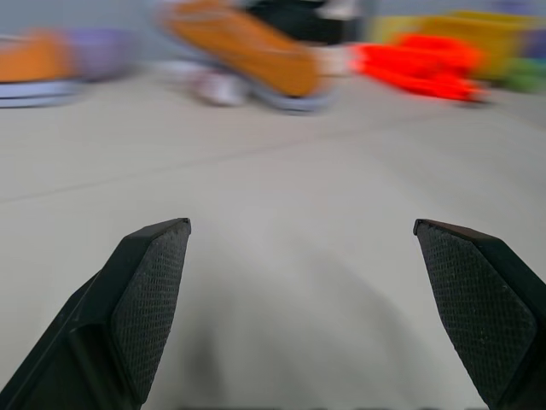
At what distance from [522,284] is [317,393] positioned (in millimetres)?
80

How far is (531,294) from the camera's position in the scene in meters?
0.06

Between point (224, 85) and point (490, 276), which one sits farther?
point (224, 85)

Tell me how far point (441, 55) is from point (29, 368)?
54.7 cm

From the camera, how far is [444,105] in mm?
413

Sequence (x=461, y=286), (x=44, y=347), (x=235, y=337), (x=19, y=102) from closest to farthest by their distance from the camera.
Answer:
(x=44, y=347) < (x=461, y=286) < (x=235, y=337) < (x=19, y=102)

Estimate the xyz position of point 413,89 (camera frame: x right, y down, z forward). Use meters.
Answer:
(0.187, -0.157, 0.447)

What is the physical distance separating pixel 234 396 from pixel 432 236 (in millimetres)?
86

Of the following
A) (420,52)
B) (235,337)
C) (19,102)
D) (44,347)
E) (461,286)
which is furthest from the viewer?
(420,52)

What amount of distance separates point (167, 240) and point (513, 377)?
78 mm

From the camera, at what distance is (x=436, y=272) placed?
91 mm

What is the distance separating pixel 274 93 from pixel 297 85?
0.088ft

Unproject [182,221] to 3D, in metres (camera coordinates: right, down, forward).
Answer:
(-0.026, 0.004, 0.098)

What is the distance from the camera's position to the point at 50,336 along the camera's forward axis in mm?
56

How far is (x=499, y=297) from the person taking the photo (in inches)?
2.57

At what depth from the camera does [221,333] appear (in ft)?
0.44

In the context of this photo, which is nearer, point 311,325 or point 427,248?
point 427,248

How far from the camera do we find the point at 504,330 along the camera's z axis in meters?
0.06

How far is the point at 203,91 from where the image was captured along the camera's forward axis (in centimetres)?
37.5

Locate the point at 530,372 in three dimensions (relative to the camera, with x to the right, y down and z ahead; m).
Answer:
(0.046, 0.030, 0.059)

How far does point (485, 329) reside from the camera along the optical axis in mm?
70

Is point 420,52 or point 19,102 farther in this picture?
point 420,52
